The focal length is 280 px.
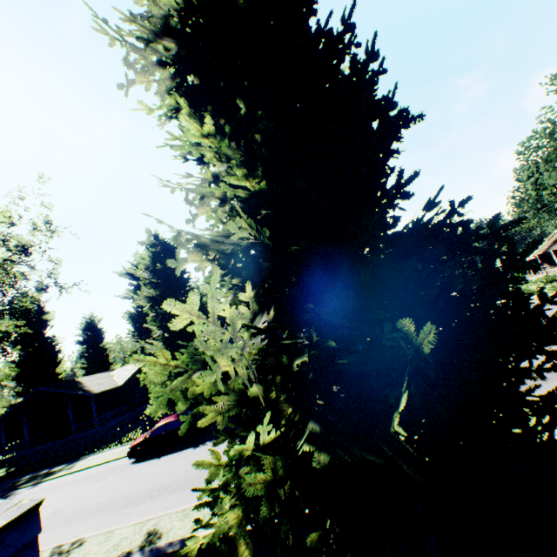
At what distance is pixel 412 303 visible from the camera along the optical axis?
3828 millimetres

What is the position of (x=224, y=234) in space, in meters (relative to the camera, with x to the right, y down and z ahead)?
(-1.11, -0.90, 5.67)

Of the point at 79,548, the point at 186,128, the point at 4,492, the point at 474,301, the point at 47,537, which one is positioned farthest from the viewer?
the point at 4,492

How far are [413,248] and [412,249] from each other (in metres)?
0.03

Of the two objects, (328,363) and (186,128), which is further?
(186,128)

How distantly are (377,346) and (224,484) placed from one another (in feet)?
10.1

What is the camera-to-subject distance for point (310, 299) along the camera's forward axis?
526cm

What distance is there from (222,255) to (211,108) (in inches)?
131

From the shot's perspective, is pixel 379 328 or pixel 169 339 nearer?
pixel 379 328

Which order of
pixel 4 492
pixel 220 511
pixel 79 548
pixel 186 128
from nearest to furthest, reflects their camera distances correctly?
pixel 220 511 < pixel 186 128 < pixel 79 548 < pixel 4 492

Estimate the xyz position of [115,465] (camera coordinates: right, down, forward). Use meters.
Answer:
(-9.96, 11.40, 17.00)

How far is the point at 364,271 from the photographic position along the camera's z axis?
3.83 meters

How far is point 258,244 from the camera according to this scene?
4.60 meters

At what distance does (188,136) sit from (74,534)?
1388 cm

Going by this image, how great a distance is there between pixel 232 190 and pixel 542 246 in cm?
5152

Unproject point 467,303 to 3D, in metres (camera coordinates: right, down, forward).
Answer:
(2.39, 0.31, 3.51)

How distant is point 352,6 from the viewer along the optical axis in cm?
520

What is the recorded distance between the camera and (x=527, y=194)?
3238 centimetres

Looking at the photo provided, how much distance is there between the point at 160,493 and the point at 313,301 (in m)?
11.2

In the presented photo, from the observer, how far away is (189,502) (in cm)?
962

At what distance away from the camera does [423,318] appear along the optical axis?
3.73 m

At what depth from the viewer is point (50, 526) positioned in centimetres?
1120
